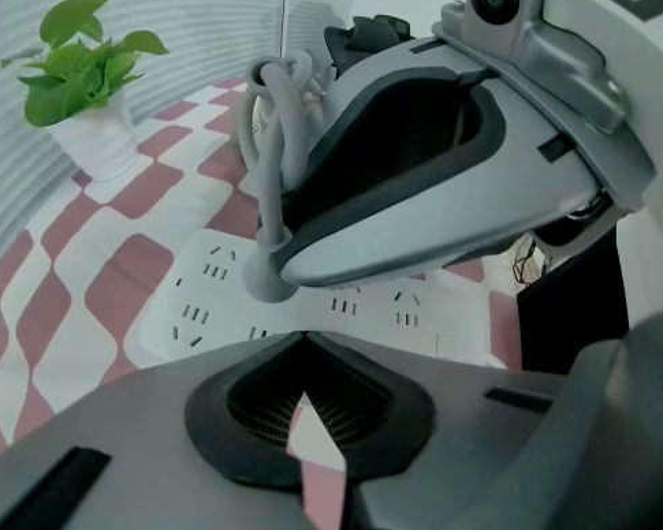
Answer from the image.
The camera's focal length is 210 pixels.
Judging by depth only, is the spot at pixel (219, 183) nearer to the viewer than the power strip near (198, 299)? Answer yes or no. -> No
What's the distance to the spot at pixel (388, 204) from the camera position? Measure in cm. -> That's 6.6 centimeters.
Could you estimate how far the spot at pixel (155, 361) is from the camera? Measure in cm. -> Its depth is about 10.9 centimeters.
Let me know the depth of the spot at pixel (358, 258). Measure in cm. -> Around 6.9 centimeters.
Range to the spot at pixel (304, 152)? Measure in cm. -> Roughly 7.3 centimeters from the viewpoint.
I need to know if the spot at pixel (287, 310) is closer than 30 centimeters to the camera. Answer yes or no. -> Yes
